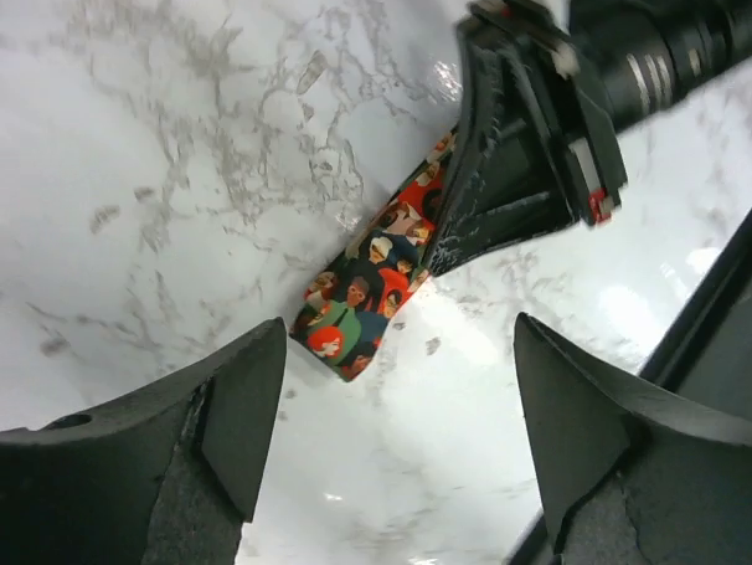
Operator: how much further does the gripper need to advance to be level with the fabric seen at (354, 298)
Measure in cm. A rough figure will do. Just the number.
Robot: 6
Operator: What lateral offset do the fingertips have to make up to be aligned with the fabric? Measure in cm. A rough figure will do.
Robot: left: 2
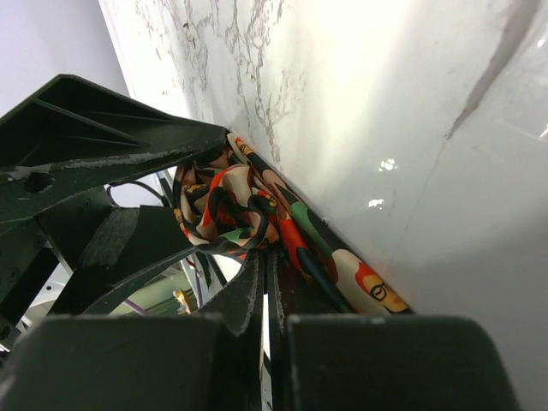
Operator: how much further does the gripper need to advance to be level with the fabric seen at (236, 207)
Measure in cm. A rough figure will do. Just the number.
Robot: 1
